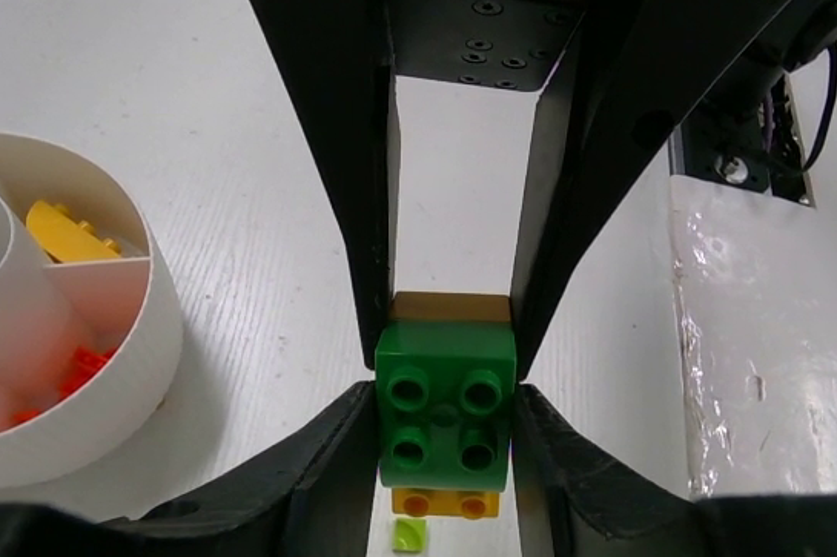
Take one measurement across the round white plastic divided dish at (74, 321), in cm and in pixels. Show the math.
Actual size ≈ 14.4 cm
Edges: (76, 154), (76, 468)
Size in pixels = 468 − 154 = 314 px
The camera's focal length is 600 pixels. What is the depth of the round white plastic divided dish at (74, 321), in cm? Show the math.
Depth = focal length × actual size ÷ size in pixels = 600 × 14.4 ÷ 314 = 27.5 cm
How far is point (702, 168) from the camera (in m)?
0.483
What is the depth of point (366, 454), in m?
0.126
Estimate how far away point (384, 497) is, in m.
0.328
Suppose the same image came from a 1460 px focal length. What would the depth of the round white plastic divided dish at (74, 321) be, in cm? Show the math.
Depth = focal length × actual size ÷ size in pixels = 1460 × 14.4 ÷ 314 = 67.0 cm
